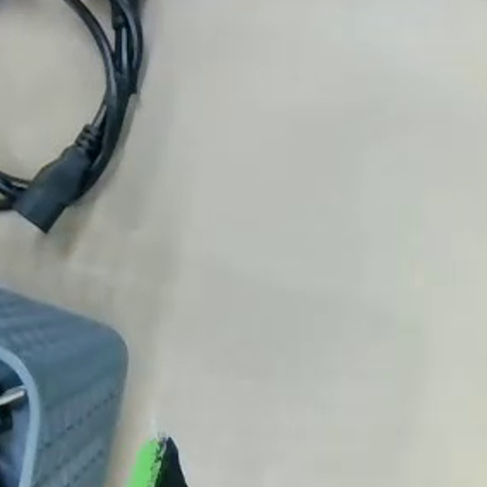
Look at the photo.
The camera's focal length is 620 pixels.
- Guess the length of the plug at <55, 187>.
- Somewhere around 5.6 cm.
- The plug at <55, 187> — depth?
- Estimated at 30.4 cm.
